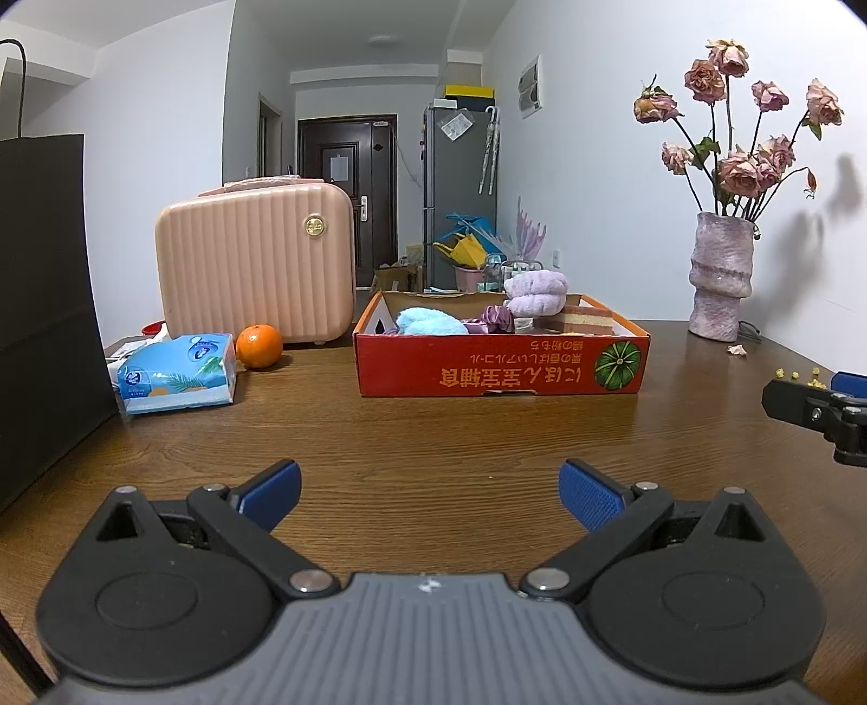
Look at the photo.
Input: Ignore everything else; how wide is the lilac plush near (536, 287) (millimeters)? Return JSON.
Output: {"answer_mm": 52}
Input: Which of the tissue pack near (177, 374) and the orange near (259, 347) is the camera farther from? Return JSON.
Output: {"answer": "orange"}
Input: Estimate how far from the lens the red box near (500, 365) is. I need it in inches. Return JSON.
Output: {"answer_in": 16.3}
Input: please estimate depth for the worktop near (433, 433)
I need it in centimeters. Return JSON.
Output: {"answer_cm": 36.3}
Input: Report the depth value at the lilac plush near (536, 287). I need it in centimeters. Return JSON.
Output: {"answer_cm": 43.8}
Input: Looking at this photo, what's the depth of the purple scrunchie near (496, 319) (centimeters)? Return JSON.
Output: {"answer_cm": 46.1}
